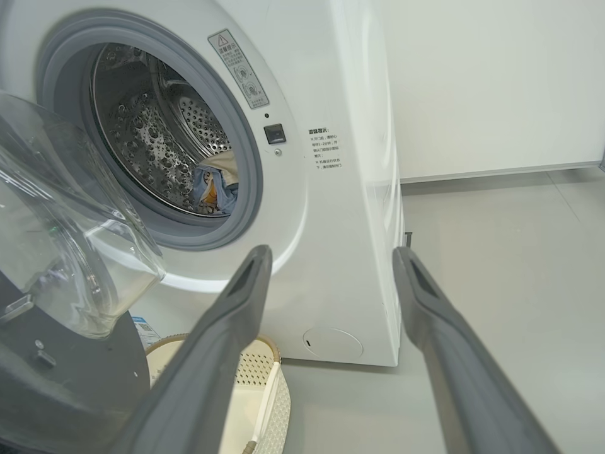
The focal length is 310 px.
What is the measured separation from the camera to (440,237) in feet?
2.548

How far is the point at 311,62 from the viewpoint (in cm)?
26.6

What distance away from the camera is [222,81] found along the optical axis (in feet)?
1.034

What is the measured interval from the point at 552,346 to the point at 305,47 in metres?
0.591

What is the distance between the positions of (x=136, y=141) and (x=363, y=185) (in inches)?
20.53

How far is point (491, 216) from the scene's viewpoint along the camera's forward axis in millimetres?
789

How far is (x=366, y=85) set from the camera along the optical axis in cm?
34.9

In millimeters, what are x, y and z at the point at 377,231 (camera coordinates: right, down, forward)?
(91, 6, 378)

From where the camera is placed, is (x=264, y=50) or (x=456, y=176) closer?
(x=264, y=50)

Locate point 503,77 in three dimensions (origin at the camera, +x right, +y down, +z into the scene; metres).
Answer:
(0.468, -0.348, 0.690)

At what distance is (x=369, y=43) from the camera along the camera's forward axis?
38.6 centimetres

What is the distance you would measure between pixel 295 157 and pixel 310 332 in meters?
0.297

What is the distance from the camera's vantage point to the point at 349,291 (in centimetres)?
42.1

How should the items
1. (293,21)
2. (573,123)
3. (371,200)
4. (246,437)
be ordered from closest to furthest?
(293,21)
(371,200)
(246,437)
(573,123)

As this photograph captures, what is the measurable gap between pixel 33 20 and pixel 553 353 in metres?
0.830

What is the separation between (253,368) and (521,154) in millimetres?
824

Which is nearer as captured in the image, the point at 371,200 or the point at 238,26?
the point at 238,26

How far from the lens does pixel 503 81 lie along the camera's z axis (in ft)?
2.279

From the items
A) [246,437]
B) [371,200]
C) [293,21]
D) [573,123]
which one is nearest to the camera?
[293,21]

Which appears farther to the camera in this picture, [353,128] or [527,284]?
[527,284]

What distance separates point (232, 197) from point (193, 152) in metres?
0.319

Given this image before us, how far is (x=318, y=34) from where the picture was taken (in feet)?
0.828

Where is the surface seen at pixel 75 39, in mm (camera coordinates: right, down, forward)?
(-238, -196, 325)
